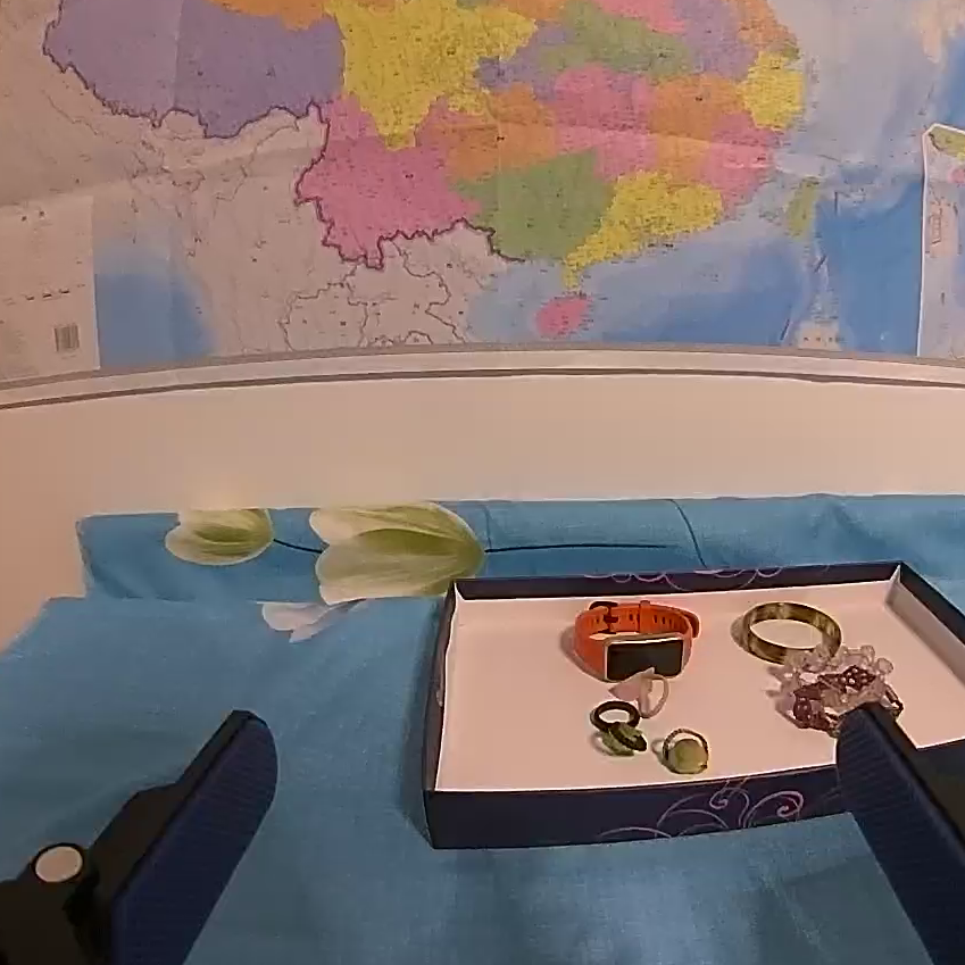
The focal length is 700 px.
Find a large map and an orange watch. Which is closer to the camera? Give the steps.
Large map: at (349, 73), depth ≈ 39.7 cm
Orange watch: at (620, 642), depth ≈ 35.3 cm
Comparison: 35.3 < 39.7
Closer to the camera: orange watch
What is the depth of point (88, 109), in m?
0.382
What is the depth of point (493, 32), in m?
0.391
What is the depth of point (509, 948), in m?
0.207
